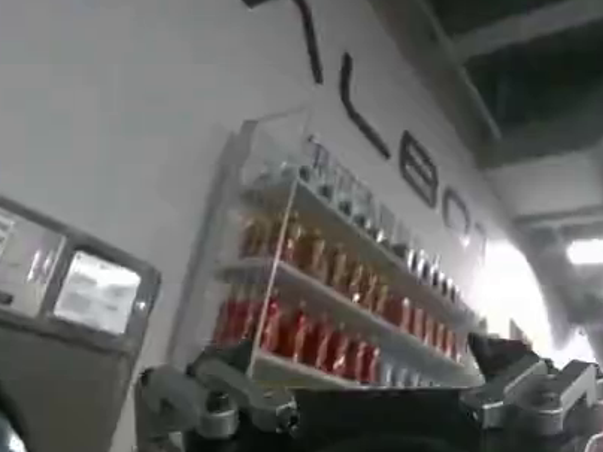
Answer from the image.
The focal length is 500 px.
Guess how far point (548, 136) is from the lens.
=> around 13.4 ft
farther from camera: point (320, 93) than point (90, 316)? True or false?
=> true
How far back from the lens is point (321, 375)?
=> around 6.1 ft
